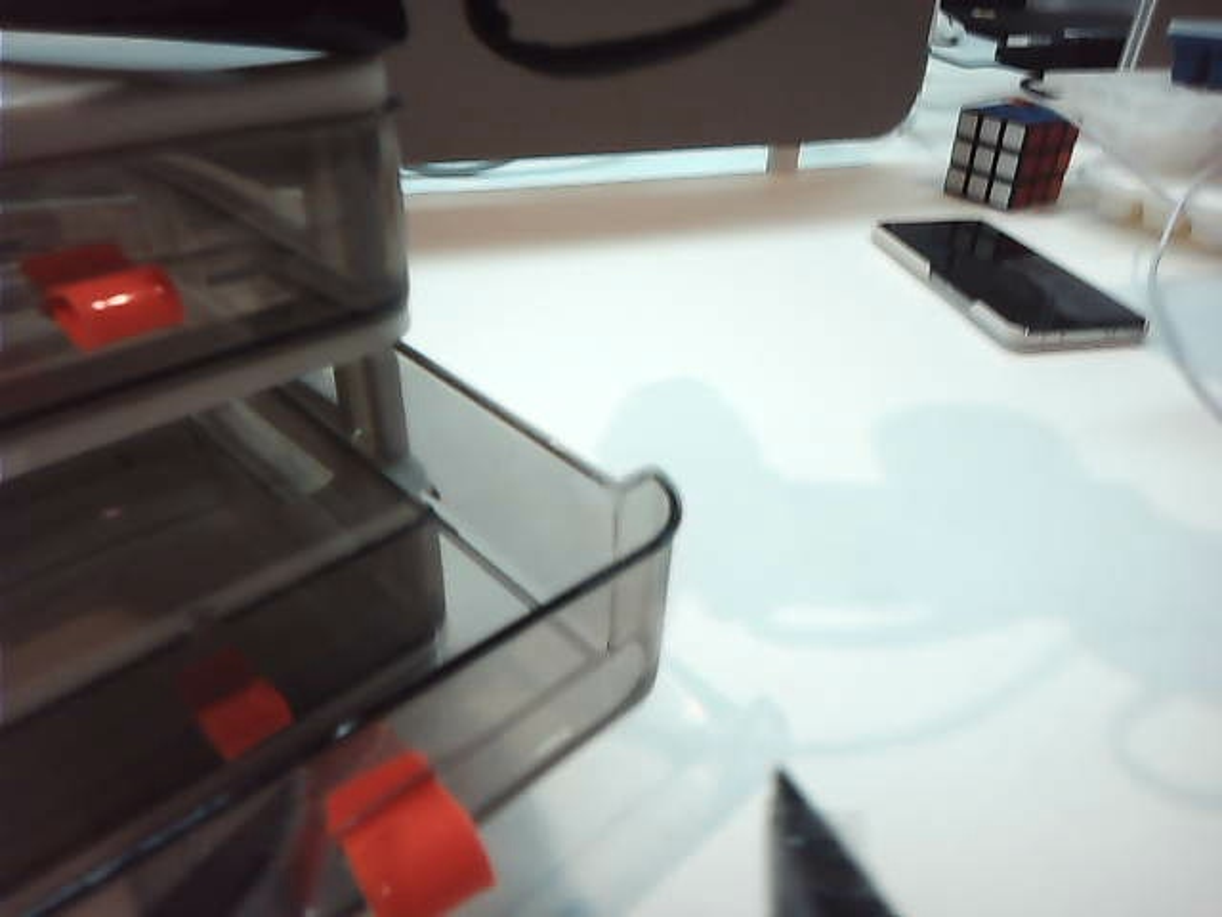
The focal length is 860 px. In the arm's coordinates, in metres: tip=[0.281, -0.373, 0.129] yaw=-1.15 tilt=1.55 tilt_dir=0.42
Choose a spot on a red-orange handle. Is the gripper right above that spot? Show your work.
Red-orange handle: pixel (401, 851)
Going straight down, the gripper lands: below the image
Offset right in the image ≈ -0.021 m
Offset up in the image ≈ 0.012 m
Image right, in the arm's axes = (cos(yaw), sin(yaw)) = (cos(-1.15), sin(-1.15)) = (0.408, -0.913)
Image up, in the arm's axes = (-sin(yaw), cos(yaw)) = (0.913, 0.408)
Move = offset right * image right + offset up * image up = -0.021 * (0.408, -0.913) + 0.012 * (0.913, 0.408) = (0.002, 0.024) m
Target = tip + move = (0.281, -0.373) + (0.002, 0.024) = (0.283, -0.349) m
Distance to move = sqrt(0.002^2 + 0.024^2) = 0.024 m
Lined up (within 0.02 m)? 0.024 >= 0.02, so no
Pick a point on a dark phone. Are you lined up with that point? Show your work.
Dark phone: pixel (1014, 279)
Going straight down, the gripper lands: below the image
Offset right in the image ≈ 0.211 m
Offset up in the image ≈ 0.384 m
Image right, in the arm's axes = (cos(yaw), sin(yaw)) = (cos(-1.15), sin(-1.15)) = (0.408, -0.913)
Image up, in the arm's axes = (-sin(yaw), cos(yaw)) = (0.913, 0.408)
Move = offset right * image right + offset up * image up = 0.211 * (0.408, -0.913) + 0.384 * (0.913, 0.408) = (0.437, -0.036) m
Target = tip + move = (0.281, -0.373) + (0.437, -0.036) = (0.718, -0.409) m
Distance to move = sqrt(0.437^2 + (-0.036)^2) = 0.438 m
Lined up (within 0.02 m)? 0.438 >= 0.02, so no
